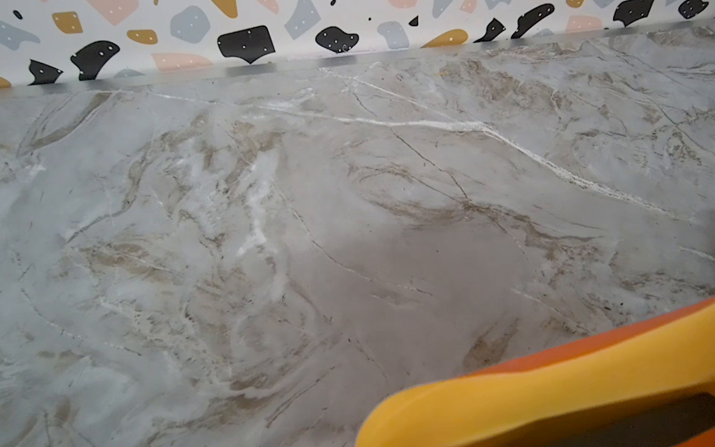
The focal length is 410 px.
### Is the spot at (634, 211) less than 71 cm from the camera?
Yes

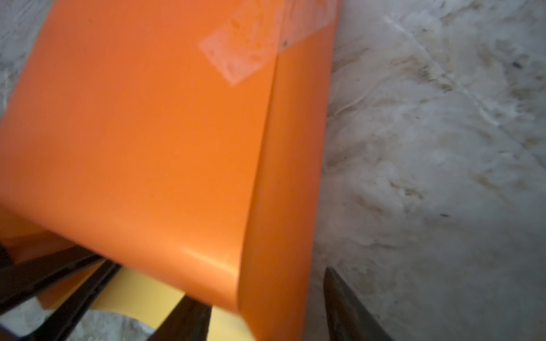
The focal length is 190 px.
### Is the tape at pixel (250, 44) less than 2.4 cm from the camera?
No

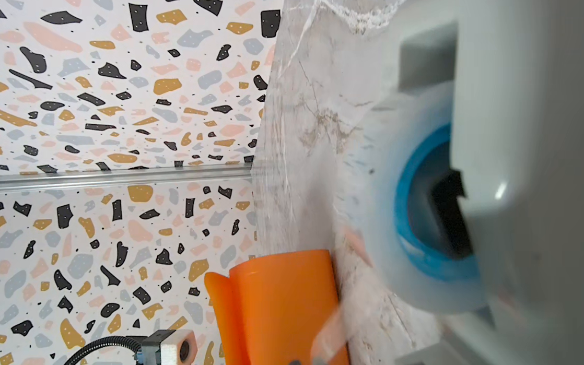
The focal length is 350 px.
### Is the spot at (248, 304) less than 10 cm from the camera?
No

